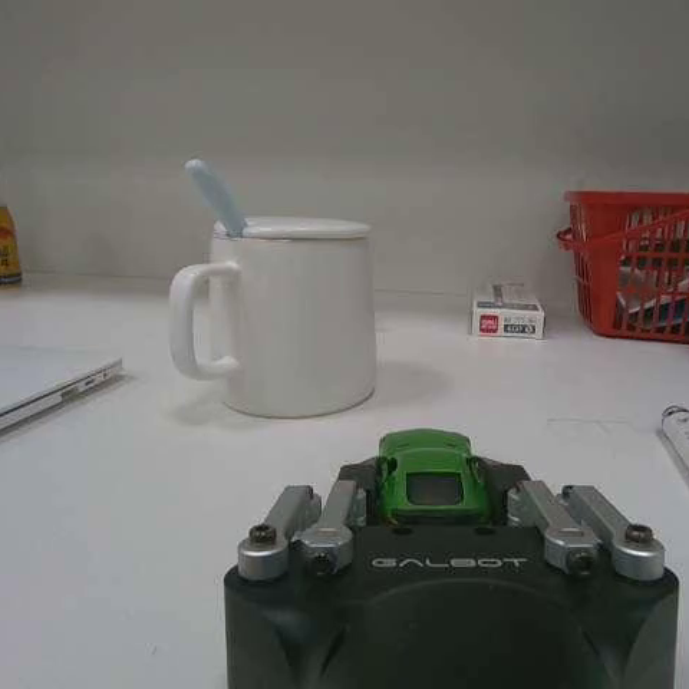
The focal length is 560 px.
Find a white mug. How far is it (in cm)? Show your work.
Location: (292, 307)
Edges: (170, 317), (373, 317)
Apparent span = 373 − 170 = 203 px
Physical span ≈ 10.3 cm
Depth = focal length × physical span ÷ apparent span = 560 × 10.3 ÷ 203 = 28.4 cm
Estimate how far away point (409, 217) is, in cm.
62.8
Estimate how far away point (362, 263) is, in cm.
29.3
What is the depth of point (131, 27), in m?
0.63
